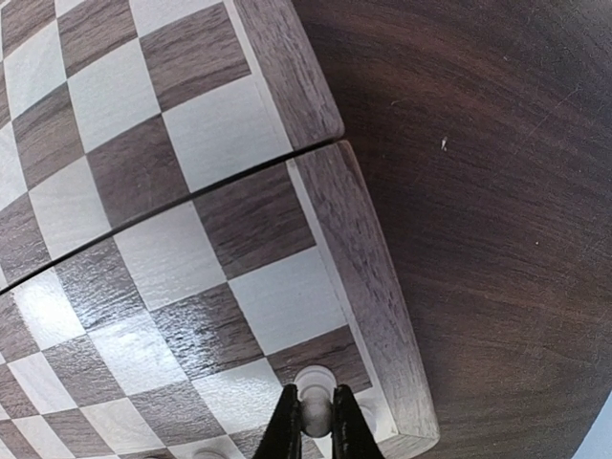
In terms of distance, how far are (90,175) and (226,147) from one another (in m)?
0.048

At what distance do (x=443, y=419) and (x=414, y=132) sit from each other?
0.499ft

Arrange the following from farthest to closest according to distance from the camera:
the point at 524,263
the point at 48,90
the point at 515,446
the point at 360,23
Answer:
the point at 515,446
the point at 524,263
the point at 360,23
the point at 48,90

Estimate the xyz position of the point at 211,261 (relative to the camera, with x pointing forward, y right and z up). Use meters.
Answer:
(0.098, -0.031, -0.011)

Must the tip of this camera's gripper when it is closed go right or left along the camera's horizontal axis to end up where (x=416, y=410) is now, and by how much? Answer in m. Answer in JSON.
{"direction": "right", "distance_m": 0.043}

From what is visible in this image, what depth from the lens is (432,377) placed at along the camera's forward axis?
144mm

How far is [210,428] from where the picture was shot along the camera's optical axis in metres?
0.108

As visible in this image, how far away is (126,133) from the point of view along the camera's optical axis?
0.090m

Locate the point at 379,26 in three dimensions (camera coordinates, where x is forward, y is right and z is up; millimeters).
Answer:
(117, 29, 85)

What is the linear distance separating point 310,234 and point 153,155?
55 mm

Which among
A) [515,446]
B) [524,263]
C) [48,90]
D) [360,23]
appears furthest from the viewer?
[515,446]

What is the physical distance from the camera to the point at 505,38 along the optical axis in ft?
0.406

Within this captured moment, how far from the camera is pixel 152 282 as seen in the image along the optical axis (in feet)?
0.319

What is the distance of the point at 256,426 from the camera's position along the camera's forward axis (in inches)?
4.31

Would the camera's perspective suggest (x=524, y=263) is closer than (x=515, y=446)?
Yes

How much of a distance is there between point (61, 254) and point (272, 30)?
0.105 meters

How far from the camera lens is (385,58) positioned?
120 millimetres

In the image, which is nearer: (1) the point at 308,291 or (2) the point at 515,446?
(1) the point at 308,291

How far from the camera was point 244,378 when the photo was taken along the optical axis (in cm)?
10.6

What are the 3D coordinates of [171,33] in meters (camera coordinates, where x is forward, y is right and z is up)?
(0.087, -0.045, 0.063)

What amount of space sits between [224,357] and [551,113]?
191mm

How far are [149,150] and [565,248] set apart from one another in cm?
20.4

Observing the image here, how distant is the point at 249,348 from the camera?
0.341ft

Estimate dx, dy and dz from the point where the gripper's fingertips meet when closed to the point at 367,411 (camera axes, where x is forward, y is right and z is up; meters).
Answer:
(0.021, 0.021, -0.019)

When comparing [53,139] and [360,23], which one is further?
[360,23]

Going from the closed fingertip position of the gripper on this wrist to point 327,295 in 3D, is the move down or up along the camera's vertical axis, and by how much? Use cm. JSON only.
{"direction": "up", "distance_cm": 3.2}

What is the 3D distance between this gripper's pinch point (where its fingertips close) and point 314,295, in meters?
0.034
